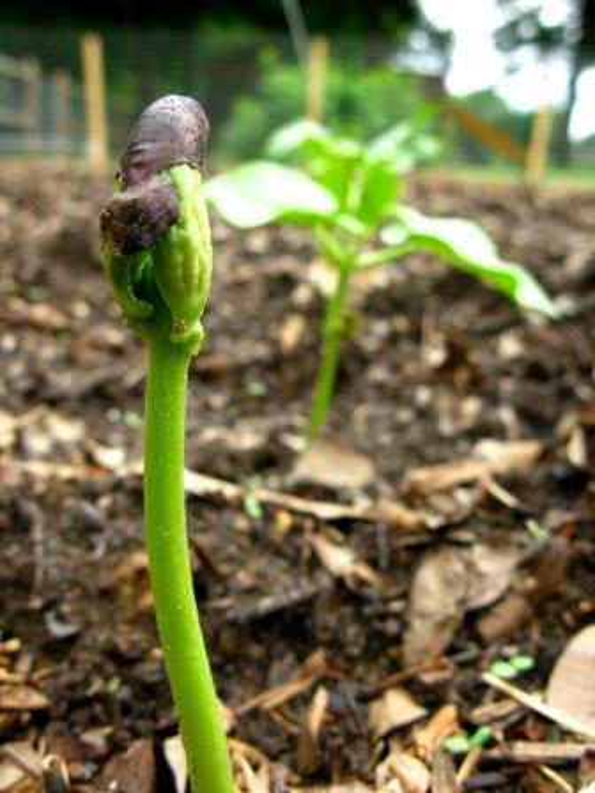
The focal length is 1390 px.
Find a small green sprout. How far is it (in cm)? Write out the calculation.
Location: (358, 220)
Edges: (248, 163), (556, 315)
Size in the image = sqrt((556 - 248)^2 + (315 - 163)^2) = 343 px
Physical size: about 11.0 cm
Distance from the camera = focal length * physical size / size in the image = 1390 * 11.0 / 343 = 44.6 cm
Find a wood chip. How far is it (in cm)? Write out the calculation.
Location: (475, 466)
Edges: (404, 485), (542, 446)
Size in the image = sqrt((542 - 404)^2 + (485 - 446)^2) = 143 px
Physical size: about 4.7 cm
Distance from the camera = focal length * physical size / size in the image = 1390 * 4.7 / 143 = 45.7 cm
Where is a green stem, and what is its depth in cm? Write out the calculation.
Location: (330, 353)
Edges: (310, 439), (346, 264)
Size in the image = sqrt((346 - 310)^2 + (439 - 264)^2) = 179 px
Physical size: about 5.8 cm
Distance from the camera = focal length * physical size / size in the image = 1390 * 5.8 / 179 = 45.0 cm
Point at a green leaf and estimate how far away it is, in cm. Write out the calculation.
Location: (470, 255)
Edges: (395, 213), (558, 310)
Size in the image = sqrt((558 - 395)^2 + (310 - 213)^2) = 190 px
Physical size: about 5.4 cm
Distance from the camera = focal length * physical size / size in the image = 1390 * 5.4 / 190 = 39.5 cm
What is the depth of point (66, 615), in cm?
35.6
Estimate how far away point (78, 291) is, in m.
0.649
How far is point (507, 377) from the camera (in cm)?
54.1
